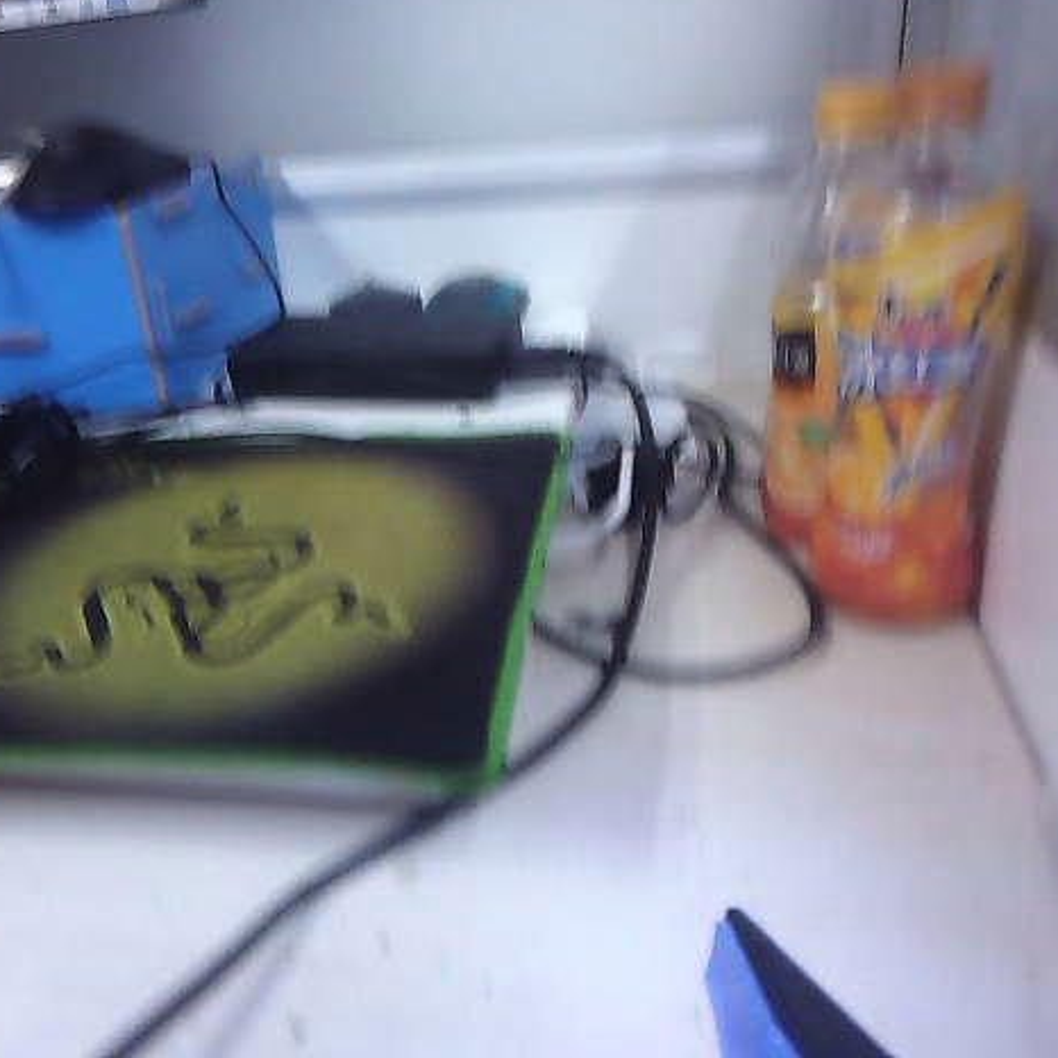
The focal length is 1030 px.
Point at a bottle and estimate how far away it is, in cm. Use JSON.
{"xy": [850, 162], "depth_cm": 42.4}
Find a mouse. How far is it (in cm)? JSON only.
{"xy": [89, 166], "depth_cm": 55.6}
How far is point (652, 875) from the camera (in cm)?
33.8
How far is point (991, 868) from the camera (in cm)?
32.6
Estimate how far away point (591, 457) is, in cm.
54.7
